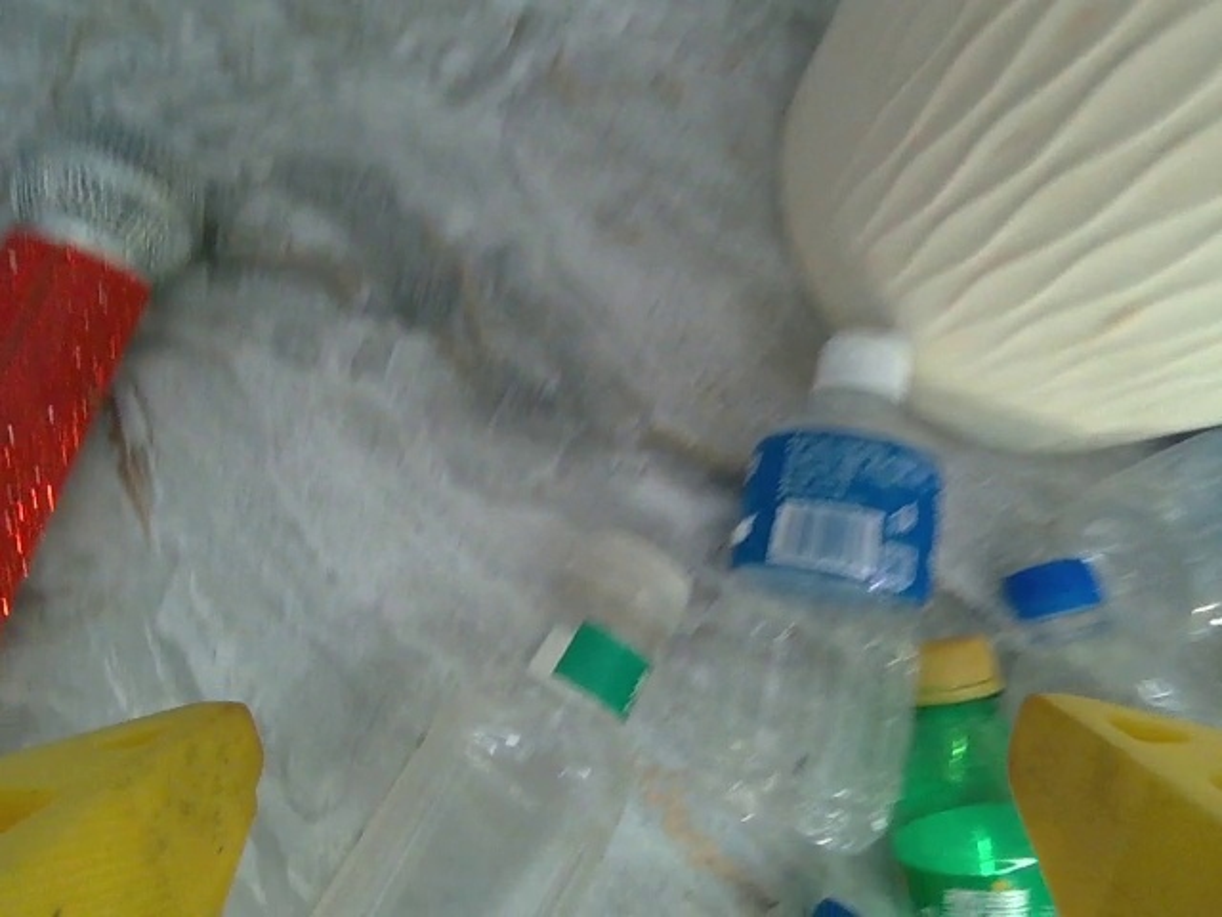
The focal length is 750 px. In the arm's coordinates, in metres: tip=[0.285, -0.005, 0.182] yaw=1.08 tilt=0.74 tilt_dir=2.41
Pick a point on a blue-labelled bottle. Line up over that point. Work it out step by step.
Blue-labelled bottle: pixel (833, 514)
Where the gripper would land: (524, 692)
Gap right in the picture ~ 0.085 m
Gap up in the picture ~ 0.053 m
Picture right, in the arm's axes = (cos(yaw), sin(yaw)) = (cos(1.08), sin(1.08)) = (0.471, 0.882)
Picture up, in the arm's axes = (-sin(yaw), cos(yaw)) = (-0.882, 0.471)
Move = gap right * picture right + gap up * picture up = 0.085 * (0.471, 0.882) + 0.053 * (-0.882, 0.471) = (-0.007, 0.100) m
New position = tip + move = (0.285, -0.005) + (-0.007, 0.100) = (0.278, 0.095) m
Distance to move = sqrt((-0.007)**2 + 0.100**2) = 0.100 m
Lined up before moving (within 0.02 m)? 0.100 >= 0.02, so no
